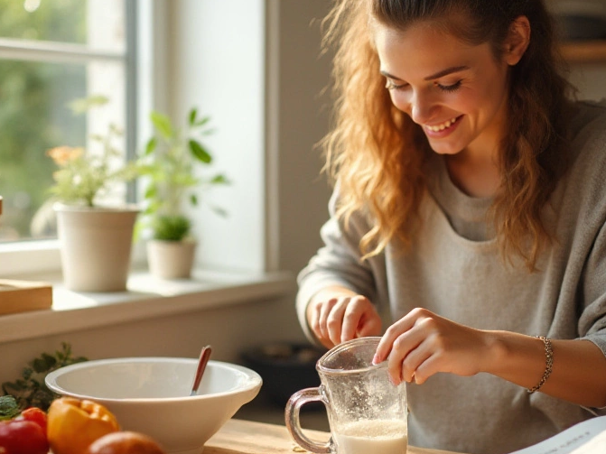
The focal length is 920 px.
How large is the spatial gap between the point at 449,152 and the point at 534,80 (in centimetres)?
20

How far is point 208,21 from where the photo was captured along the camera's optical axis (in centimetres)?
226

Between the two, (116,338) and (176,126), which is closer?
(116,338)

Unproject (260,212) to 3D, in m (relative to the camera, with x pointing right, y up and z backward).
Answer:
(-0.10, 0.03, -2.21)

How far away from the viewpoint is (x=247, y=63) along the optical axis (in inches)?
86.6

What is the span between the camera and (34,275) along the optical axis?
78.8 inches

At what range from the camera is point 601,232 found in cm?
134

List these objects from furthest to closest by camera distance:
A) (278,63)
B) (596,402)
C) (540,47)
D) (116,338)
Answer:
(278,63) > (116,338) > (540,47) > (596,402)

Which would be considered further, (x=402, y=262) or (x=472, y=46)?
(x=402, y=262)

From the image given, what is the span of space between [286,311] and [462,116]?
39.5 inches

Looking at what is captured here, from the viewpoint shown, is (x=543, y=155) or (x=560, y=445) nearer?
(x=560, y=445)

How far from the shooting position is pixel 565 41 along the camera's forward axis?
2.72 metres

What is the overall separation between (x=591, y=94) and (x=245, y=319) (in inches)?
58.7

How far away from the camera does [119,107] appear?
229cm

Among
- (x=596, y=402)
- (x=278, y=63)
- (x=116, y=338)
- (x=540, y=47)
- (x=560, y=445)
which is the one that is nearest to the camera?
(x=560, y=445)

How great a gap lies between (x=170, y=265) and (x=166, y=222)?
97mm

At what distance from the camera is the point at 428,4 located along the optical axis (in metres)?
1.32

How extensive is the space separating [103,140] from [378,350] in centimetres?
103

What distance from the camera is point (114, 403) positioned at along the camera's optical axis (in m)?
1.15

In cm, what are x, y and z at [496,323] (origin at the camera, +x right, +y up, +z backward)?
(32, -16, -151)

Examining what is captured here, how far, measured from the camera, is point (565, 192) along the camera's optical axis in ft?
4.70

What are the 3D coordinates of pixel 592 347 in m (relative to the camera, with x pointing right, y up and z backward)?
(0.39, -0.16, -1.22)

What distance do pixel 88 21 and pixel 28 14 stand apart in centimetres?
333
